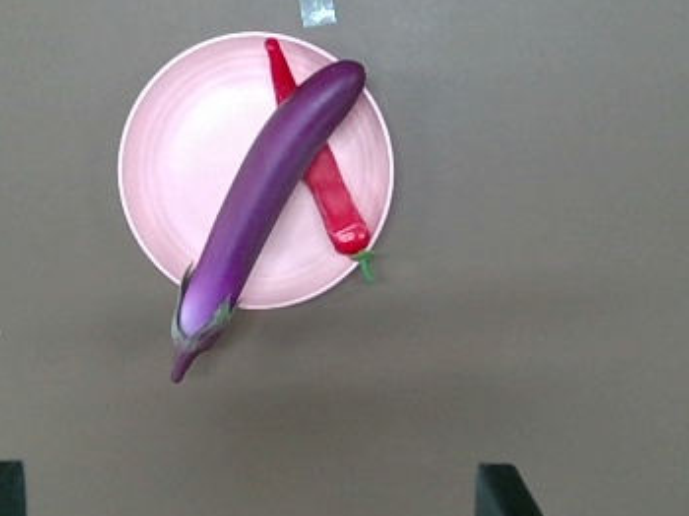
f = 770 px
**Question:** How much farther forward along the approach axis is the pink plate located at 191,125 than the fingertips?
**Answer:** 16.0 in.

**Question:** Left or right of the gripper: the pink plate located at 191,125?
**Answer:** Left.

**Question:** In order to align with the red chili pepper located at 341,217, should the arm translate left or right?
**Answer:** Right.

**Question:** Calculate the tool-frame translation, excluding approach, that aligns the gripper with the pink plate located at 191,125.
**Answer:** 2.8 in to the left, 3.0 in up.

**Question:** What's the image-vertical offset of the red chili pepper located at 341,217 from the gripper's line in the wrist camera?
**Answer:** 0.5 in up.

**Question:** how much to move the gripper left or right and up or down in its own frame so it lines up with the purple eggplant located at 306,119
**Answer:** 0.5 in to the right, 3.1 in up.

